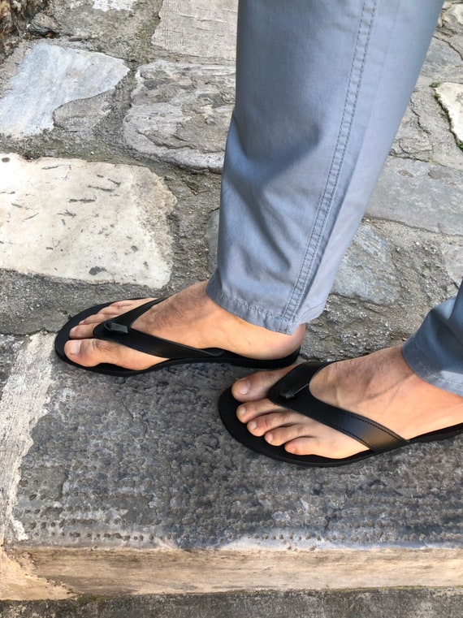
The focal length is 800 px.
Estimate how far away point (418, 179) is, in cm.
129.2
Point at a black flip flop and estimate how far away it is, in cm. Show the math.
Position in the image: (154, 344)
Edges: (59, 332), (293, 361)
Size in pixels = √((293 − 59)² + (361 − 332)²) = 236 px
Real size ≈ 26.5 cm
Depth = focal length × real size ÷ size in pixels = 800 × 26.5 ÷ 236 = 89.8 cm
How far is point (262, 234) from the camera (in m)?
0.759
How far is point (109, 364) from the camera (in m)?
0.903
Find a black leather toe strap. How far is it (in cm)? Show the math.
Position in the image: (327, 412)
Edges: (277, 382), (404, 445)
Size in pixels = √((404 − 277)² + (445 − 382)²) = 142 px
Real size ≈ 15.1 cm
Depth = focal length × real size ÷ size in pixels = 800 × 15.1 ÷ 142 = 85.1 cm
